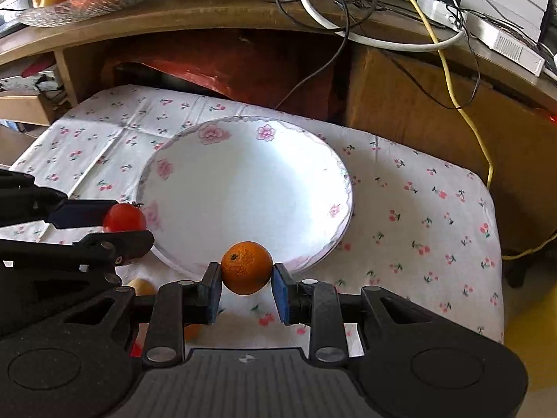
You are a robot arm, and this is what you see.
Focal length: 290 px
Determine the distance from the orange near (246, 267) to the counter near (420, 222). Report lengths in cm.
Around 19.6 cm.

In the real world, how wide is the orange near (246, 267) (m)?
Close to 0.028 m.

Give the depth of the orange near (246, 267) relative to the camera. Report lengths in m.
Somewhere near 0.140 m.

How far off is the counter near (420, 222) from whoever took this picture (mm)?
Looks like 242 mm.

